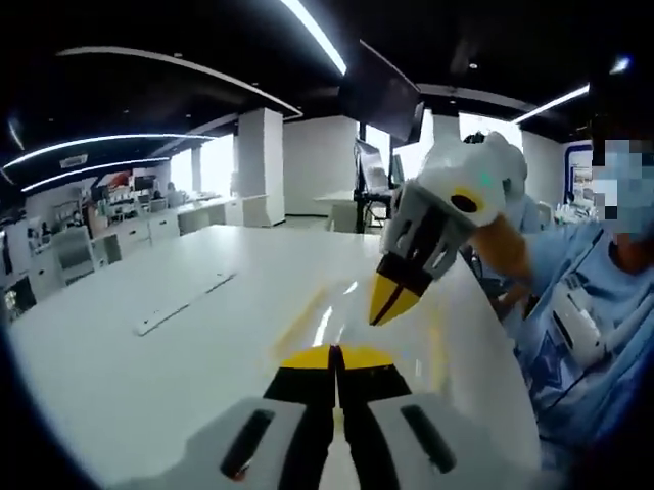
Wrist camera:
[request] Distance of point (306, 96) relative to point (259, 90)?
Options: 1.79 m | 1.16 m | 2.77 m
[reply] 1.16 m
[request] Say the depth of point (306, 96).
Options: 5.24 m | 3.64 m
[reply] 3.64 m
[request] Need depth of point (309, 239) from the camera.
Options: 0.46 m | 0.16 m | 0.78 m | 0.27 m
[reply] 0.78 m
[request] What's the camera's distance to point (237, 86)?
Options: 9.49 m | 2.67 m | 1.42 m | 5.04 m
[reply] 2.67 m
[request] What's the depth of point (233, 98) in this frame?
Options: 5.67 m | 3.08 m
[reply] 3.08 m
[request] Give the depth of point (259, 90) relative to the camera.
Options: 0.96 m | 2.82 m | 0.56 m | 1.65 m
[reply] 2.82 m
